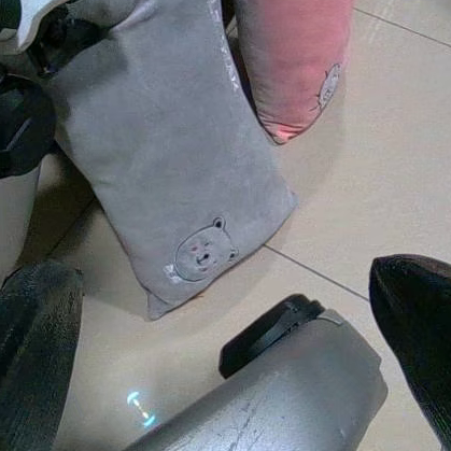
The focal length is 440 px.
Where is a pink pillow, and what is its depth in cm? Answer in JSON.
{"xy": [293, 26], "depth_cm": 54.2}
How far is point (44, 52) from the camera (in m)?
0.35
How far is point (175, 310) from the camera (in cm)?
59.4
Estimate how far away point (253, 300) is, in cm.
60.1
